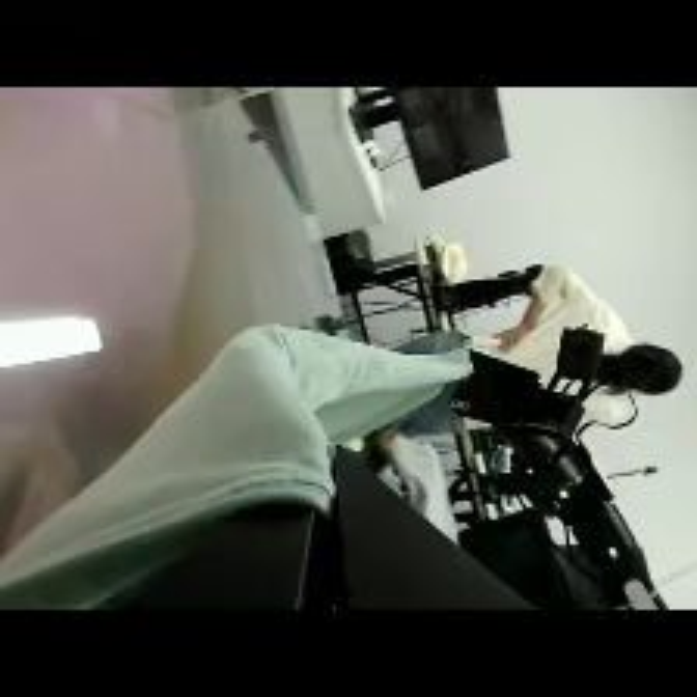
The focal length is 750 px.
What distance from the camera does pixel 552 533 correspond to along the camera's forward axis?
6.109 ft

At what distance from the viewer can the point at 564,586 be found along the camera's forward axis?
1.794m

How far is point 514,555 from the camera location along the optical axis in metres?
1.871

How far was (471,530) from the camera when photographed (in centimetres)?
195.8

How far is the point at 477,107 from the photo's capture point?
2952mm

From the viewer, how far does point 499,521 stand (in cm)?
193.3

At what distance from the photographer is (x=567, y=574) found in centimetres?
180.5

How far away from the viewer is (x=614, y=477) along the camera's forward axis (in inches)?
175.00
